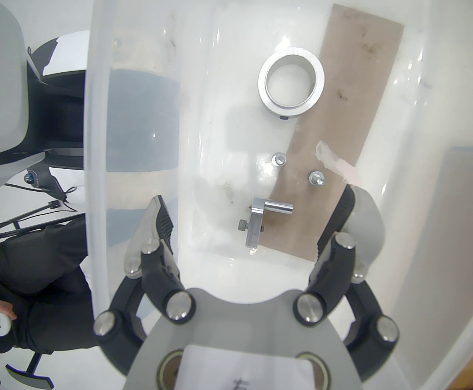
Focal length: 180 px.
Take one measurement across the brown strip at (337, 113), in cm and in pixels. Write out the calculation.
Actual span ≈ 21.4 cm
Edges: (291, 254), (370, 14)
Apparent span = sqrt((370 - 291)^2 + (254 - 14)^2) = 253 px
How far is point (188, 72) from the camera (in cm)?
14.9
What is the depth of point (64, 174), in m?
0.604
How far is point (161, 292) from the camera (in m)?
0.065
